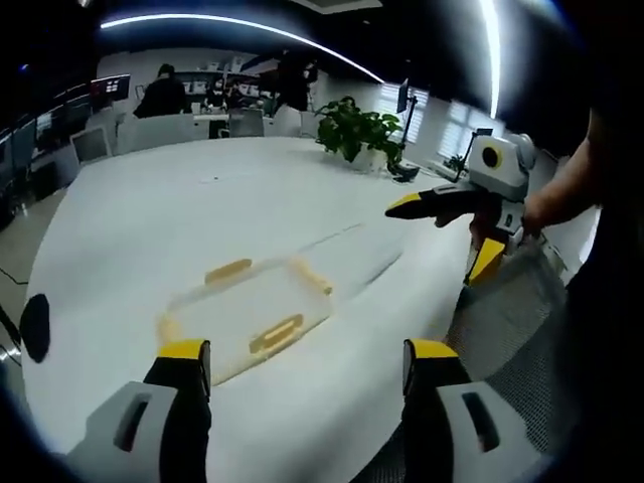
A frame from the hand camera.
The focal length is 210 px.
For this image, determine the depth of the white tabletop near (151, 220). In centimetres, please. 30.3 centimetres
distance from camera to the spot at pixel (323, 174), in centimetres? 68.2 centimetres
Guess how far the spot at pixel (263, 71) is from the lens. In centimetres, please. 426.4 centimetres
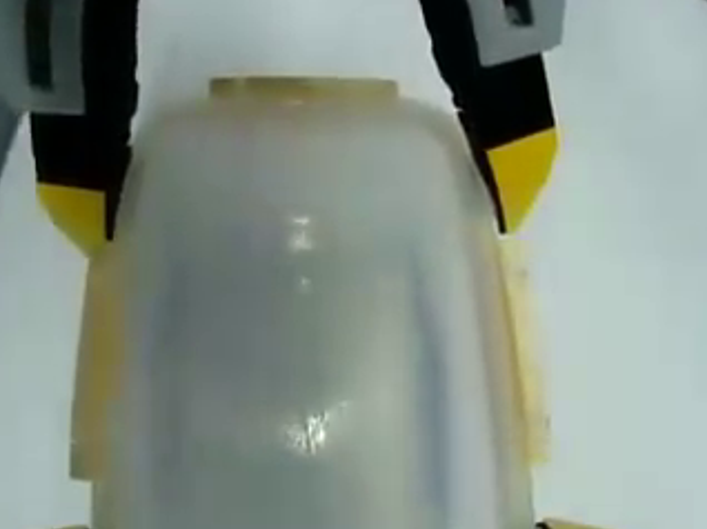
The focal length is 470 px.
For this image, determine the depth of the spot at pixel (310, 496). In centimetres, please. 12.8 centimetres
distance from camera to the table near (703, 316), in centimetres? 22.3 centimetres
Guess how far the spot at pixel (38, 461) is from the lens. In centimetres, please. 14.7 centimetres
